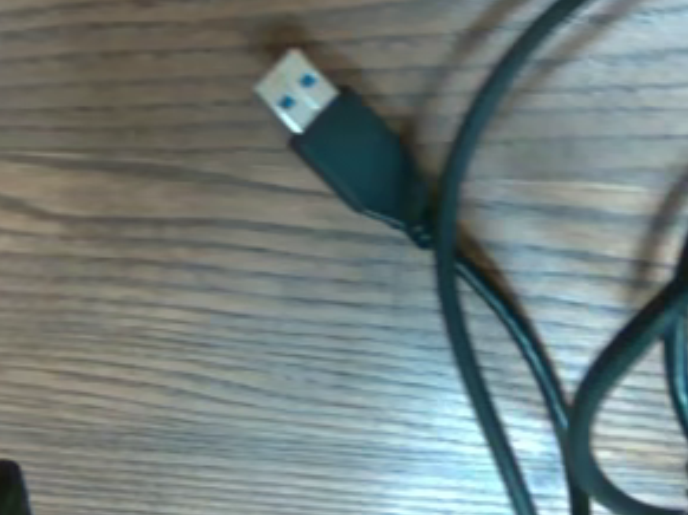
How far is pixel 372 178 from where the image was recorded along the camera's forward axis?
155 mm

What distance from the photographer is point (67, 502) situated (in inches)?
8.36

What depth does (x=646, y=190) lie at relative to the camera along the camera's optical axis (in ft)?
0.514

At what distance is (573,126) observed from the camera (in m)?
0.152

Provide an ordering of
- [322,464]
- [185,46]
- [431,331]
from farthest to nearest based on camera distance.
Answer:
[322,464]
[431,331]
[185,46]

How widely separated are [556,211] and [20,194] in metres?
0.117

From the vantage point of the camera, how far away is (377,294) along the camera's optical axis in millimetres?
174

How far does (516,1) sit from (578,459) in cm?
11.0

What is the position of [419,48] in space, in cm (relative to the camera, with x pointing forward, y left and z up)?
(14.9, -1.5, 4.1)

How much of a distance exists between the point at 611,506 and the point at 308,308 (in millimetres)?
92

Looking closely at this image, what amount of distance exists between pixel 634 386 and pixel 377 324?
6.2 centimetres

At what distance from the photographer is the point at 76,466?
20.6 centimetres

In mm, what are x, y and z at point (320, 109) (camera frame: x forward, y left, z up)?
(152, 5, 29)

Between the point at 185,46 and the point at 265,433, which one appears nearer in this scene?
the point at 185,46

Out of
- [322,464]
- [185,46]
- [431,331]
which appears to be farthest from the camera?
[322,464]

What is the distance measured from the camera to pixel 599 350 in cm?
17.5

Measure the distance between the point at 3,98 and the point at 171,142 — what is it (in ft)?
0.120

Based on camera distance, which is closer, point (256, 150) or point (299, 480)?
point (256, 150)

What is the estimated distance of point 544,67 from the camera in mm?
148

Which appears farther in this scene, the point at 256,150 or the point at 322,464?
the point at 322,464

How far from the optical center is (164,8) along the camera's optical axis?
15.0 centimetres

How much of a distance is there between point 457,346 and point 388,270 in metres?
0.024

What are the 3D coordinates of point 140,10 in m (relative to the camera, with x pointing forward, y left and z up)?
(0.151, 0.040, 0.049)
